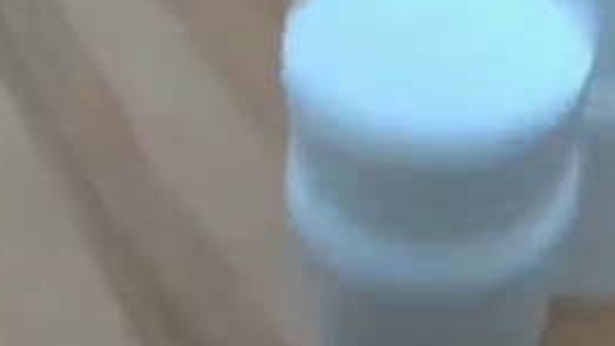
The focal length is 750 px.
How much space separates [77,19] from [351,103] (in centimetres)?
16.3

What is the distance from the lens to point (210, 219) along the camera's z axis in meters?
0.163

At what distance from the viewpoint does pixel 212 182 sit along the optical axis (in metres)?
0.171

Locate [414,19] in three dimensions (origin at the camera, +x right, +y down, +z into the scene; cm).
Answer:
(1.2, -1.6, 8.3)

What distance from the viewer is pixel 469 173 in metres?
0.074

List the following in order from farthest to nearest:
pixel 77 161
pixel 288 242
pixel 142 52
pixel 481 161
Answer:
pixel 142 52, pixel 77 161, pixel 288 242, pixel 481 161

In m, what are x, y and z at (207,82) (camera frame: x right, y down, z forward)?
(-0.024, -0.022, 0.195)

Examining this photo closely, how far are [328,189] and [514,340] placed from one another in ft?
0.131

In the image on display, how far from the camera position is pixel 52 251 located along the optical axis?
161 mm

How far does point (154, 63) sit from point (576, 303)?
12.2cm

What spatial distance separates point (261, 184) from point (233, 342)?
0.133 ft

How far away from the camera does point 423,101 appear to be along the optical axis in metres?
0.074

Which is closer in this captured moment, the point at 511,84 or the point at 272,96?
the point at 511,84

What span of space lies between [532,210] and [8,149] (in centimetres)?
13.9

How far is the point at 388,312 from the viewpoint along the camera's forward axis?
3.69 inches

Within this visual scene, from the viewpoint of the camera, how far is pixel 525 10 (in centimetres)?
8.4

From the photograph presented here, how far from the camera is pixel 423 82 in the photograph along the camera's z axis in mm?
76

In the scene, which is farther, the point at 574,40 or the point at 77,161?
the point at 77,161

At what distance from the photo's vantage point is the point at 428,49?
7.9 cm

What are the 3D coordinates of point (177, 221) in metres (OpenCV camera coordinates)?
(-0.027, 0.011, 0.163)

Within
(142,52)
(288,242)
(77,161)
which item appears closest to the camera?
(288,242)

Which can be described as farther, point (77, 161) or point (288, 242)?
point (77, 161)

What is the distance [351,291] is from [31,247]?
9.3 cm
